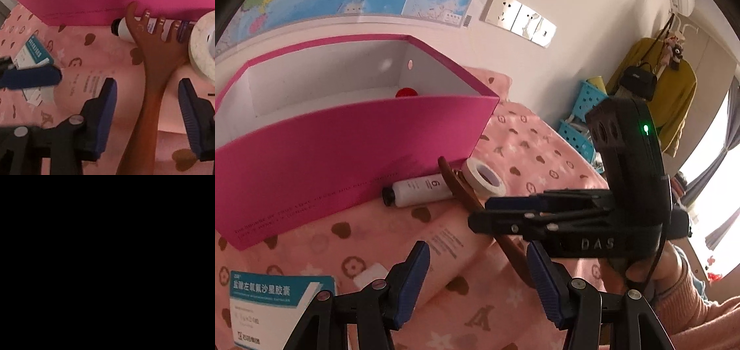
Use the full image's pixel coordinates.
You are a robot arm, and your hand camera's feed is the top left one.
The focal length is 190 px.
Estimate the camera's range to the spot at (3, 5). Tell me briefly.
Roughly 126.8 centimeters from the viewpoint.
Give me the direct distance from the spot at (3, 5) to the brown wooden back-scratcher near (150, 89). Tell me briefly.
Somewhere around 157.2 centimeters.
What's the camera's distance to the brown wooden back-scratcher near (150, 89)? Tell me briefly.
Roughly 12.3 centimeters from the viewpoint.
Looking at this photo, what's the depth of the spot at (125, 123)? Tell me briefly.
Around 14.3 centimeters.
